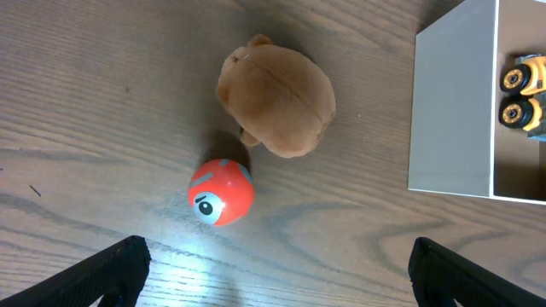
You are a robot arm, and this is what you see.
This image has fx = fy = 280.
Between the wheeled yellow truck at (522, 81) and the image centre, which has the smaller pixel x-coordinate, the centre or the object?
The centre.
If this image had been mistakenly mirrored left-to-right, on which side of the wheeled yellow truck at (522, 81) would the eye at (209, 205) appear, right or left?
Right.
